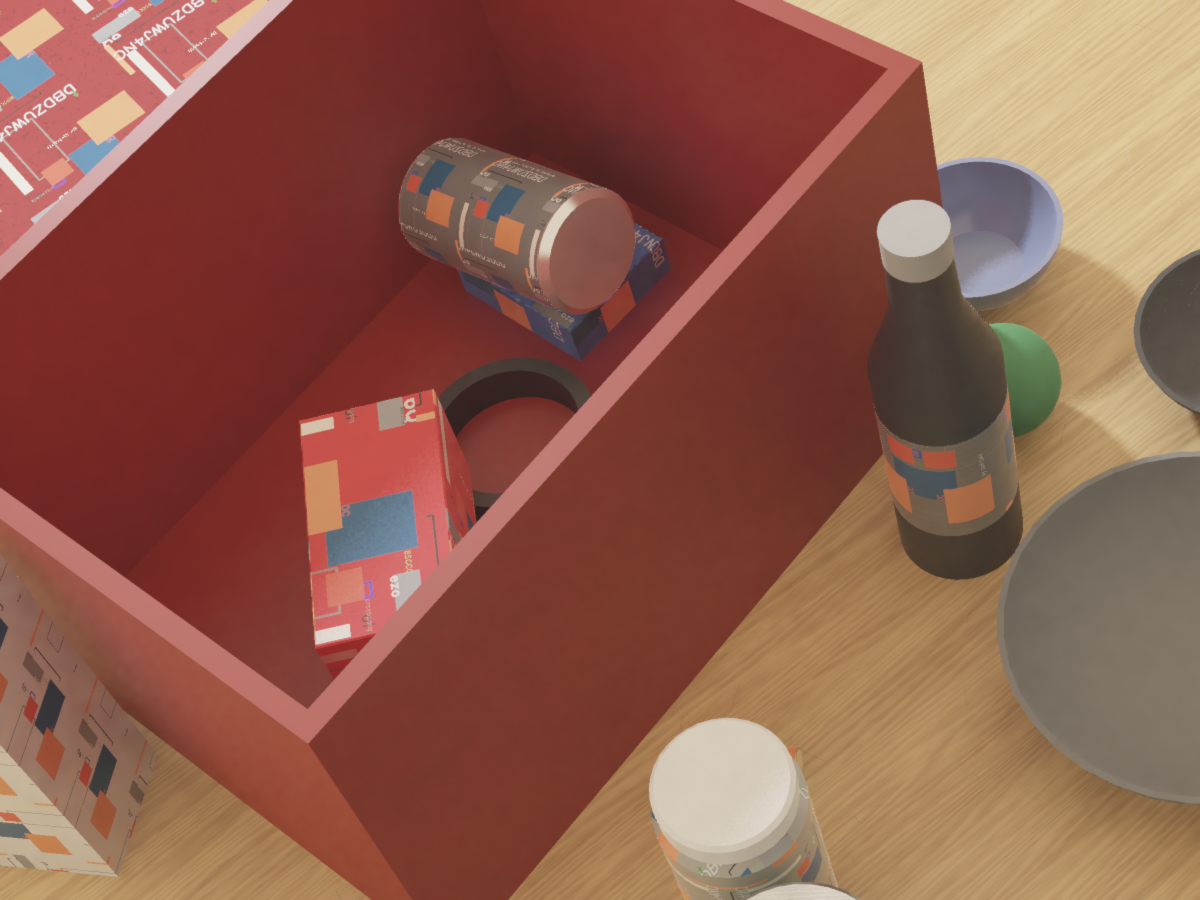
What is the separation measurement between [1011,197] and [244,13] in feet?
4.520

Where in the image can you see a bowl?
(999, 227)

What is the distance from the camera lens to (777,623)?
1152 millimetres

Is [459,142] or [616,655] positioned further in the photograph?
[459,142]

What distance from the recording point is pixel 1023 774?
108.1 centimetres

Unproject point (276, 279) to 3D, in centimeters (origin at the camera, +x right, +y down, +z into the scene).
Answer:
(-16.7, -8.8, 123.1)

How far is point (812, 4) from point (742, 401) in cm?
40.6

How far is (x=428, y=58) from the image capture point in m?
1.245

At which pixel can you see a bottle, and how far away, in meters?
(942,405), 1.030 meters

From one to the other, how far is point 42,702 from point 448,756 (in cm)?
20.2

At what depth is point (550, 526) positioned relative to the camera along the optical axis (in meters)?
0.976

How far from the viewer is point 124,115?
2.404 metres

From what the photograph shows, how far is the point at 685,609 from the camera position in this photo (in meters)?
1.104

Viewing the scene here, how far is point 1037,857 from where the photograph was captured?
3.470 ft

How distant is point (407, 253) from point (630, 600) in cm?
32.6

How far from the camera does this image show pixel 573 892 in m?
1.095

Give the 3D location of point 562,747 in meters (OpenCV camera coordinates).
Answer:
(-0.017, 0.134, 1.072)

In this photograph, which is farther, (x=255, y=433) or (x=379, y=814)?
(x=255, y=433)

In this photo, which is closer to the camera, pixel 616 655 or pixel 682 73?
pixel 616 655
